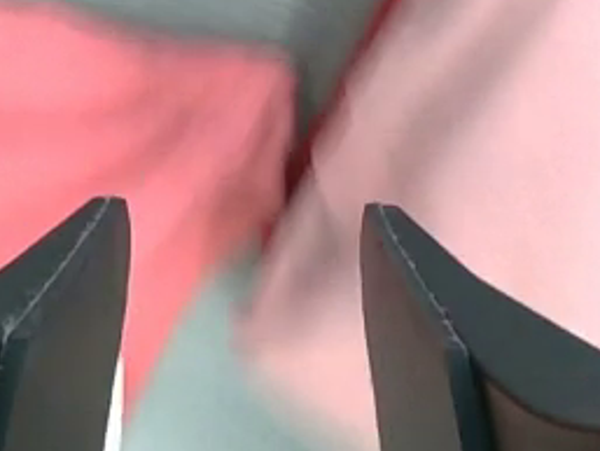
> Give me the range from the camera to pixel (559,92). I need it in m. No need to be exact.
The depth is 0.18m.
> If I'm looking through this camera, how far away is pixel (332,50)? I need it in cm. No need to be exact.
Close to 25cm.
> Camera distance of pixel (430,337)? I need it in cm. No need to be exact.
Roughly 9cm from the viewpoint.
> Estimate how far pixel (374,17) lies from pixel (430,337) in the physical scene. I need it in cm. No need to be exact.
Roughly 17cm in a straight line.
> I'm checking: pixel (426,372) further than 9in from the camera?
No
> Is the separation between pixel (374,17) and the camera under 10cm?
No
